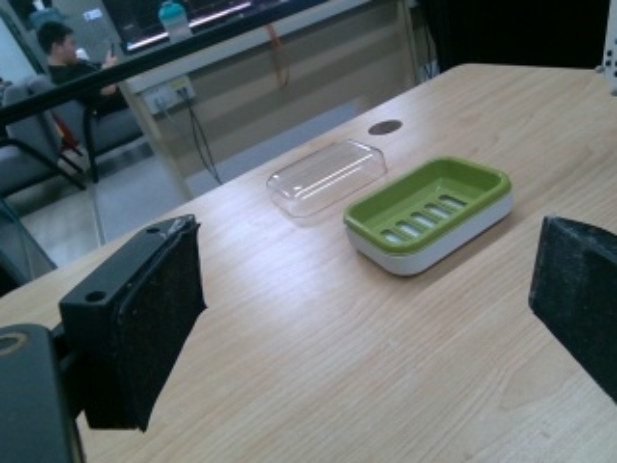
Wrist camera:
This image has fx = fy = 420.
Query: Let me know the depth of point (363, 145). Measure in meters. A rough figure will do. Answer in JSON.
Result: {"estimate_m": 0.54}
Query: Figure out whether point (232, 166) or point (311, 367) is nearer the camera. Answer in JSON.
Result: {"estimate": "point (311, 367)"}
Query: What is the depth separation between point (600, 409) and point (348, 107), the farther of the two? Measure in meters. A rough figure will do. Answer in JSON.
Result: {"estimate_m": 1.43}
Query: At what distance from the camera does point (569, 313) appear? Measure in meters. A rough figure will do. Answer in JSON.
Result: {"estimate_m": 0.09}
